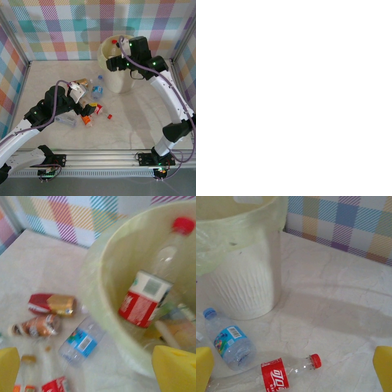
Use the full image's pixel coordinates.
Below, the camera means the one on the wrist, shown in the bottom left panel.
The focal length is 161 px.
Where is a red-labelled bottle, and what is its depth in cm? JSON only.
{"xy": [146, 295], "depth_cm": 27.5}
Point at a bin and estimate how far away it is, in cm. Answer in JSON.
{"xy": [103, 273], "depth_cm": 21.6}
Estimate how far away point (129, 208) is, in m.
0.430
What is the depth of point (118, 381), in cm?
40.2
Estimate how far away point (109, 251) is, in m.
0.231
